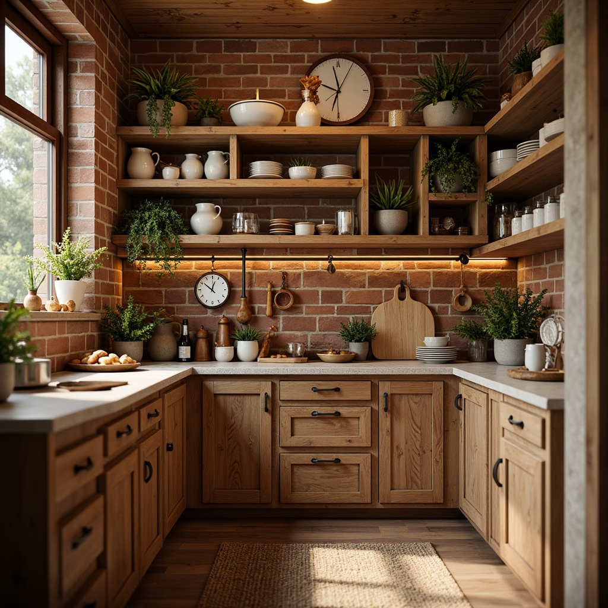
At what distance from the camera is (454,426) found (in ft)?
10.1

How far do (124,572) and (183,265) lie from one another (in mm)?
2073

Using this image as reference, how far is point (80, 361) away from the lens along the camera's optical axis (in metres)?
2.87

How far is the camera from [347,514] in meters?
3.13

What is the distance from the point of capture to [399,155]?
3.75 metres

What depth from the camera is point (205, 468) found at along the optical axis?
3.07 meters

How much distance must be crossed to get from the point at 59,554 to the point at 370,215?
264 centimetres

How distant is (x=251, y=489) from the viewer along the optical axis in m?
3.07

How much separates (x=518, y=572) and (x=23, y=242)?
2.63 meters

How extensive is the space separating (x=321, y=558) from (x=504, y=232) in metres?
2.03

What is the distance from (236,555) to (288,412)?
770 mm

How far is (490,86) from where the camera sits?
367 cm

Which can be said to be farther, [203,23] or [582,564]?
[203,23]

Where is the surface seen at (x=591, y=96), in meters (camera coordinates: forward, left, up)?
(1.61, -0.82, 0.59)

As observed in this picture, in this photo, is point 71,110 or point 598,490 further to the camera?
point 71,110

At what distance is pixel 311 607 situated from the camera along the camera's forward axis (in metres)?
2.17

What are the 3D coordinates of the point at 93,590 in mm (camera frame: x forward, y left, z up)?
(1714, 641, -872)

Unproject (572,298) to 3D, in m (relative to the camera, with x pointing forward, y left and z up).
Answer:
(1.69, -0.81, 0.02)

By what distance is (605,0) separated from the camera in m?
1.60

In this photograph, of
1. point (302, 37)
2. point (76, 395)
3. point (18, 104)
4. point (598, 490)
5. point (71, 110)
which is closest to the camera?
point (598, 490)

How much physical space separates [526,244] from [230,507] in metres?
2.11

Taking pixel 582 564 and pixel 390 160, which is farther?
pixel 390 160

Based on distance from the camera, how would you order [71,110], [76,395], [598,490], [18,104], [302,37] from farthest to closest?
[302,37], [71,110], [18,104], [76,395], [598,490]
